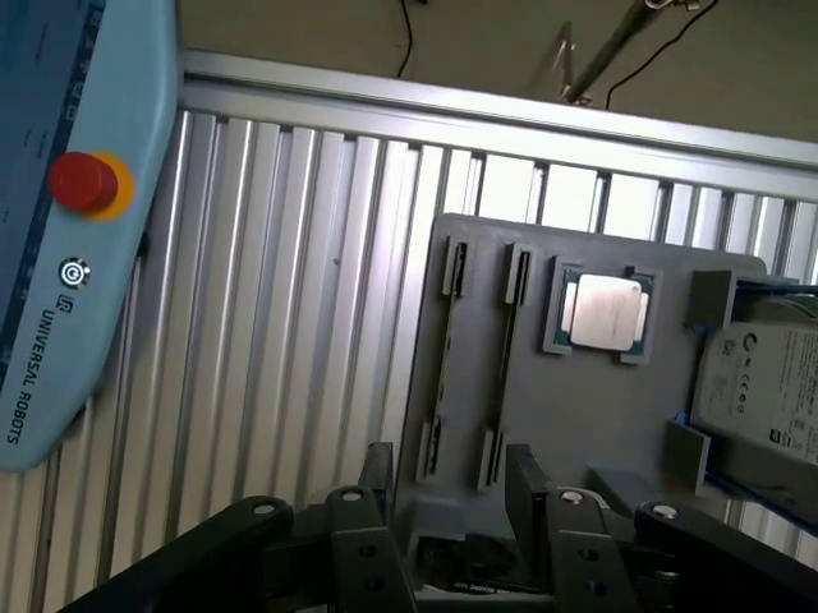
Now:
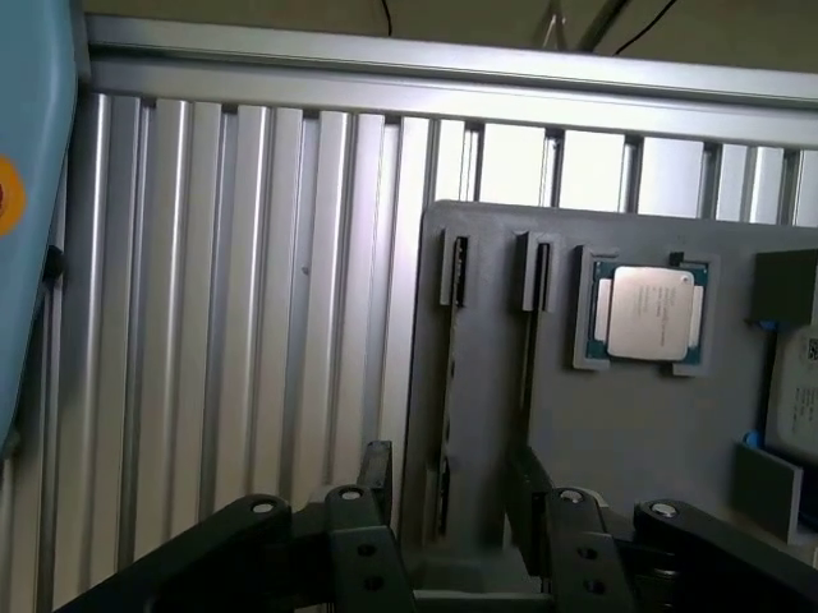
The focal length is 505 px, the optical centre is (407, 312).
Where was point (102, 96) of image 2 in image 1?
[187, 113]
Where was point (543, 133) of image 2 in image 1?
[533, 165]
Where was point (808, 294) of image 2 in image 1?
[722, 304]
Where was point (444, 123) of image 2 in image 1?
[455, 152]
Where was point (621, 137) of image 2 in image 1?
[594, 172]
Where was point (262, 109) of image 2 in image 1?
[312, 131]
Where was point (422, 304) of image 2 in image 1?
[428, 293]
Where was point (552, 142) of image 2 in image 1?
[540, 172]
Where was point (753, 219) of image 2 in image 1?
[694, 244]
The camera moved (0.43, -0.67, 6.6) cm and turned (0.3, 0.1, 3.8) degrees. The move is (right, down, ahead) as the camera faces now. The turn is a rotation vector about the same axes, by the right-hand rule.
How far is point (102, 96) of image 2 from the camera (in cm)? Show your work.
In image 1: (187, 113)
Lens distortion: small
Corrected for the turn = (187, 113) rotated by (-0.3, -0.1, -3.8) degrees = (174, 131)
Shift in x = 174 - 102 = 72 px
Pixels from centre = 174 - 407 = -233 px
Depth = (focal length * move right - pixels from centre * move ahead) / shift = (505 * 0.43 - (-233) * 6.6) / 72 = (217.15 - (-1537.8)) / 72 = 1754.95 / 72 = 24.4 cm
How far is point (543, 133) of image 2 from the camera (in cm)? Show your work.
In image 1: (533, 165)
Lens distortion: small
Corrected for the turn = (533, 165) rotated by (-0.3, -0.1, -3.8) degrees = (522, 160)
Shift in y = 160 - 133 = 27 px
Pixels from centre = 160 - 312 = -152 px
Depth = (focal length * move down - pixels from centre * move ahead) / shift = (505 * (-0.67) - (-152) * 6.6) / 27 = (-338.35 - (-1003.2)) / 27 = 664.85 / 27 = 24.6 cm
